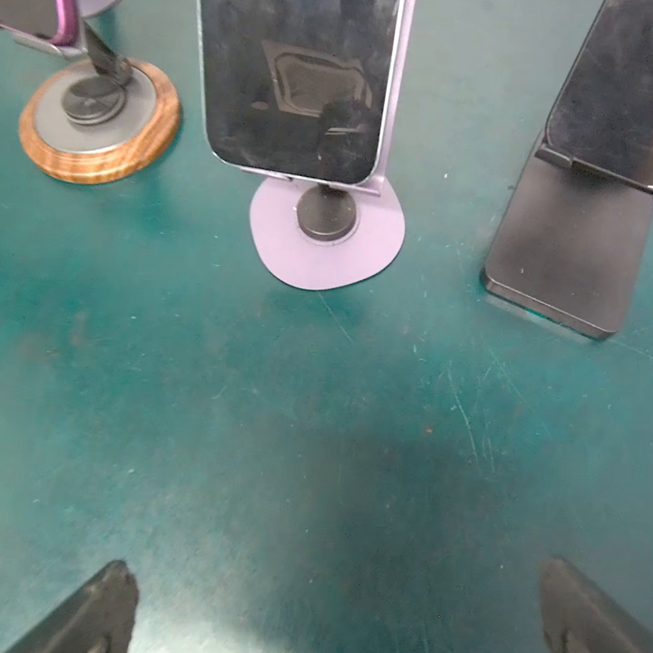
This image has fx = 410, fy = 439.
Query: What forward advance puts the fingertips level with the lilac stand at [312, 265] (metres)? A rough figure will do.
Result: 0.15 metres in the pointing direction.
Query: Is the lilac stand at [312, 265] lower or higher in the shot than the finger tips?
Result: In the shot, the lilac stand at [312, 265] appears higher than the finger tips.
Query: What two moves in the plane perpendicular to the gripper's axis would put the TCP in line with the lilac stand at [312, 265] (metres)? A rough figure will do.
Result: You'd move 0.01 metres left and 0.03 metres up.
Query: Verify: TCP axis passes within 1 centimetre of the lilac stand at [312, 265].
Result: No
